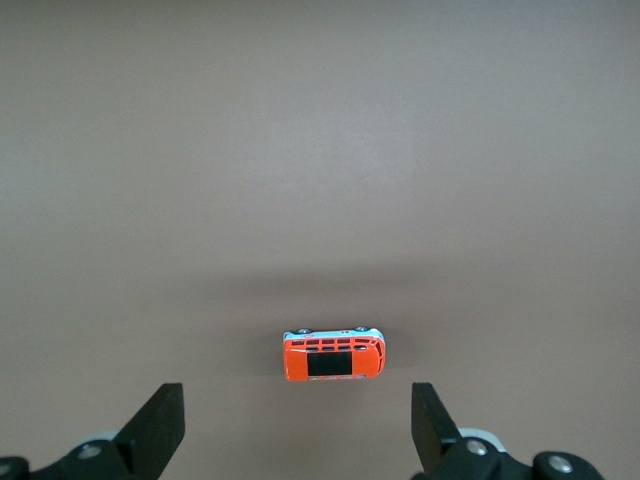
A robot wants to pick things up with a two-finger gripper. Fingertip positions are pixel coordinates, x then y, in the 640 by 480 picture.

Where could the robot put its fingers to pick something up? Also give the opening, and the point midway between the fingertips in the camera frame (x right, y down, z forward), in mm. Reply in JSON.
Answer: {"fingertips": [[331, 384], [333, 317]], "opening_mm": 84, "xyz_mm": [11, 128, 463]}

